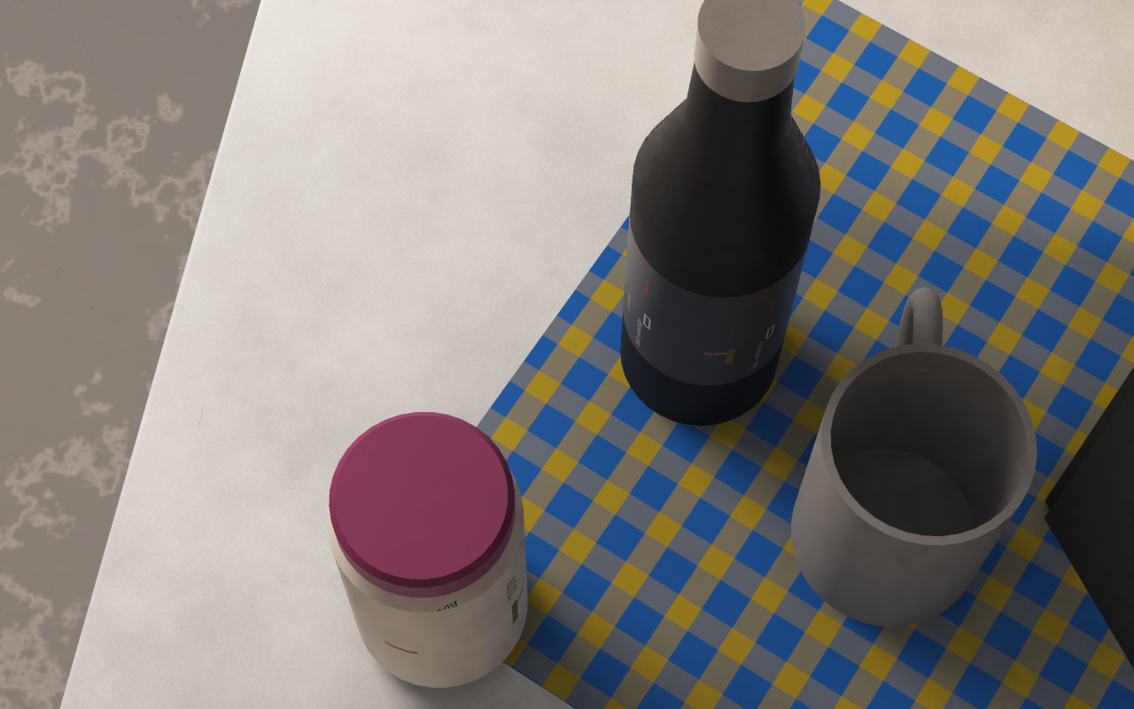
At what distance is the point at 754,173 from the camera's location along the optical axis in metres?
0.617

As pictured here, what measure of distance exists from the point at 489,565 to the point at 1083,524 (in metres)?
0.225

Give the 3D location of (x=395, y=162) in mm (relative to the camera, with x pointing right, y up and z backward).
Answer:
(-68, 76, -815)

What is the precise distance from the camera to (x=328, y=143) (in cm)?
81.8

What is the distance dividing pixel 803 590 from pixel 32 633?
90.0 centimetres

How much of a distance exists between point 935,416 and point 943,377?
0.107ft

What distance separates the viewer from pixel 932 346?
680mm

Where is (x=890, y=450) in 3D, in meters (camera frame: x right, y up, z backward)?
(0.120, -0.036, -0.764)

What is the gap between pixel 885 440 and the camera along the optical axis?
755 millimetres

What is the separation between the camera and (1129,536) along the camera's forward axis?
2.267 ft

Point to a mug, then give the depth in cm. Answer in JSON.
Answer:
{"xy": [913, 474], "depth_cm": 76.0}

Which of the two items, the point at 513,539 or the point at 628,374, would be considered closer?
the point at 513,539

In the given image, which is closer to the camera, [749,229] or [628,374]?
[749,229]

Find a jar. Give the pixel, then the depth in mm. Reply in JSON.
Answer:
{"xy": [431, 548], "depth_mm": 625}

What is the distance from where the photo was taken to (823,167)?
814mm

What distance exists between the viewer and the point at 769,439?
2.524 feet

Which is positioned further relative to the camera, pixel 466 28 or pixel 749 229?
pixel 466 28

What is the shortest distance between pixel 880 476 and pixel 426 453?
0.201 m

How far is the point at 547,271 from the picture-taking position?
2.613 ft
